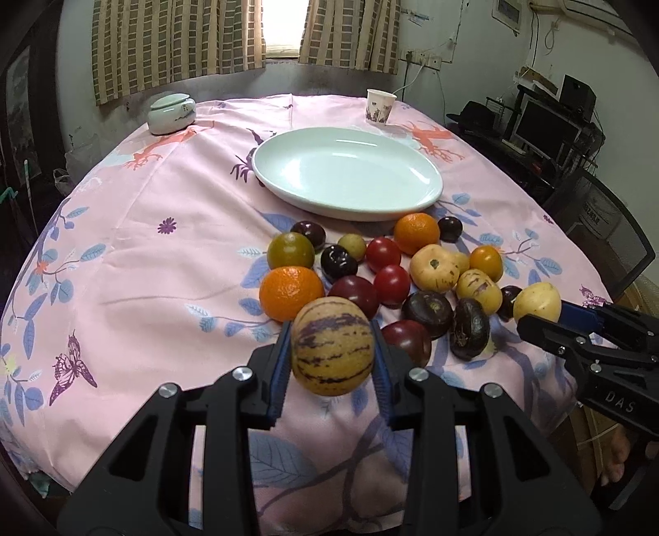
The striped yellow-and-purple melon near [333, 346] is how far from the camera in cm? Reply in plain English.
Depth: 8.7 centimeters.

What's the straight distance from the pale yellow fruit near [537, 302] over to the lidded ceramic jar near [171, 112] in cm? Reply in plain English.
~71.7 centimeters

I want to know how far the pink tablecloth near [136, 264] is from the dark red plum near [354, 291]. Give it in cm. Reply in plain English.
I get 21.9 centimeters.

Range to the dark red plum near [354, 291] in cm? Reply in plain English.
About 17.1 centimeters from the camera.

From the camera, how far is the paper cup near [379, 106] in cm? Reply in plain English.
The camera is 50.5 centimeters from the paper cup near [379, 106].

